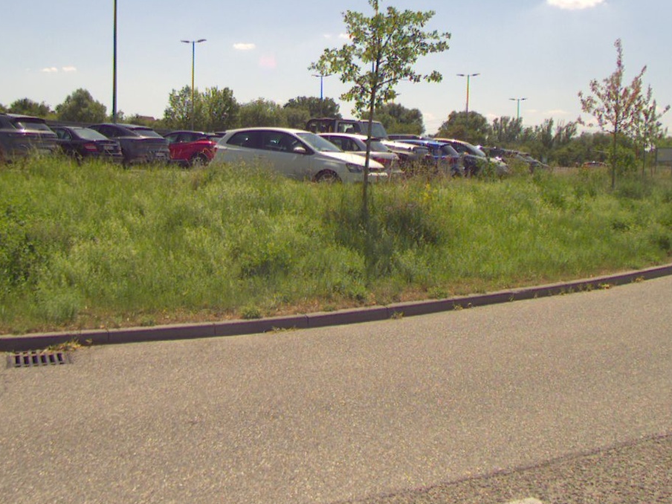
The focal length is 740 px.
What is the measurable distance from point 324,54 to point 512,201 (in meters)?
5.28

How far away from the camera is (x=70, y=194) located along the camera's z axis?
9.59 metres

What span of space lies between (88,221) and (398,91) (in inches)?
202

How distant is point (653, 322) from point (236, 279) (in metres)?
4.34

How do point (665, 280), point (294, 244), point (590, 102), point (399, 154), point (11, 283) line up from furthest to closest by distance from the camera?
point (590, 102) → point (399, 154) → point (665, 280) → point (294, 244) → point (11, 283)

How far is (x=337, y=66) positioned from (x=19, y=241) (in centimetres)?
578

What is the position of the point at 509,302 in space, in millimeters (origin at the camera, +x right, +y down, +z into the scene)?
(1987, 546, 8961)

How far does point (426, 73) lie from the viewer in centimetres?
1132

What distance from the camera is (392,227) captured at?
34.9 ft

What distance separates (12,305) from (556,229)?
342 inches

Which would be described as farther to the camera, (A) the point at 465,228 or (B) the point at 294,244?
(A) the point at 465,228

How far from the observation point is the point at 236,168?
12.7 metres

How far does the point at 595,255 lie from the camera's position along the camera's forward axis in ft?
37.1

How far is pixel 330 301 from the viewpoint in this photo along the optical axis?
780 cm

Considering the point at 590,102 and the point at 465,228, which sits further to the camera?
the point at 590,102

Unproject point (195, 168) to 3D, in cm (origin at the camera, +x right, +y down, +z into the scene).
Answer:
(-248, -142, 1277)

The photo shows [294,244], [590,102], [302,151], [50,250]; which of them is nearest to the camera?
[50,250]

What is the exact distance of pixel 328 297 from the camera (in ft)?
26.3

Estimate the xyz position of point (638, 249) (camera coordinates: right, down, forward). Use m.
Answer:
(4.70, -0.06, 12.30)

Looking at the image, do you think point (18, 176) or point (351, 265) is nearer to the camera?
point (351, 265)

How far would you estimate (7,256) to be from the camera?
7441 mm

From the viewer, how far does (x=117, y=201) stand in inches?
379

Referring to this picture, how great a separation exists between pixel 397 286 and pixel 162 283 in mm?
2619
